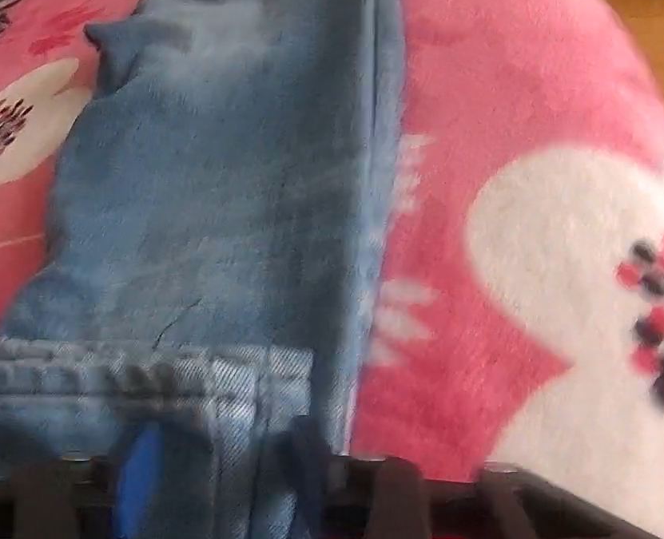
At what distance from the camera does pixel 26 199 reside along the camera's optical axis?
332mm

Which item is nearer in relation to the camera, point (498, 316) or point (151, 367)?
point (151, 367)

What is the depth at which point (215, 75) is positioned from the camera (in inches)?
12.48

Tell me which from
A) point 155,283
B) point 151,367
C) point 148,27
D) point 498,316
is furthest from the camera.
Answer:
point 148,27

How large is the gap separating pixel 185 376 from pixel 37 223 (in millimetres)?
209

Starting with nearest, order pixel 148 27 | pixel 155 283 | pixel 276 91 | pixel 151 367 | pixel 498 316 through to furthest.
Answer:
pixel 151 367 → pixel 498 316 → pixel 155 283 → pixel 276 91 → pixel 148 27

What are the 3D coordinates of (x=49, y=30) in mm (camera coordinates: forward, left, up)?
(549, 290, 260)

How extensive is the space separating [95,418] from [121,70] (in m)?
0.280

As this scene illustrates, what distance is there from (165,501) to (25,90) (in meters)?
0.434

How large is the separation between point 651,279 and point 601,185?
4.7 cm

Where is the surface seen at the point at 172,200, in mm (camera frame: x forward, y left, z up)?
(266, 72, 32)

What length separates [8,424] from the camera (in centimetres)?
16.6

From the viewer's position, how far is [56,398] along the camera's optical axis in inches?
6.22

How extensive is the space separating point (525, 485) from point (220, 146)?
0.771ft

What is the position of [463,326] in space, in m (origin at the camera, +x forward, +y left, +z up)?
(0.197, -0.044, -0.018)

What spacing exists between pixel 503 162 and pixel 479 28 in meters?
0.112

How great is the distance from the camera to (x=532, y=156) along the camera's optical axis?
23.8 centimetres

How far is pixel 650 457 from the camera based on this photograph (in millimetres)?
155

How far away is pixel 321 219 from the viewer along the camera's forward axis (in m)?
0.225

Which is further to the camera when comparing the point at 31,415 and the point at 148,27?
the point at 148,27

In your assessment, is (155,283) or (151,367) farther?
(155,283)

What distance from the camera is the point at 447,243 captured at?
220 mm

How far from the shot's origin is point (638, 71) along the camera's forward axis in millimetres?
279
